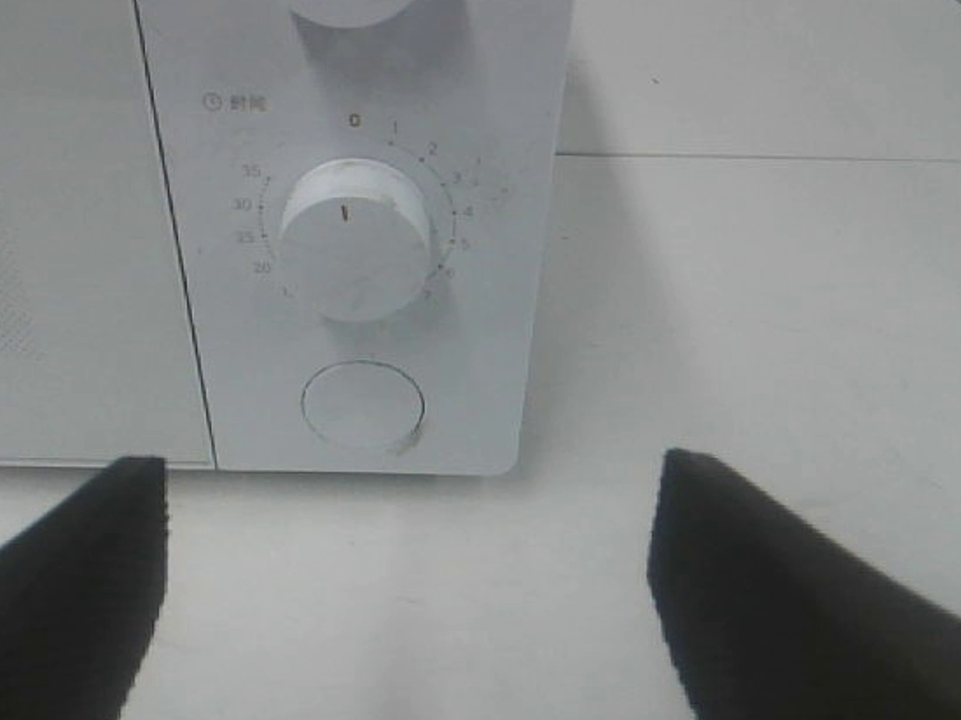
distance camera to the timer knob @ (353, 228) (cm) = 19.8
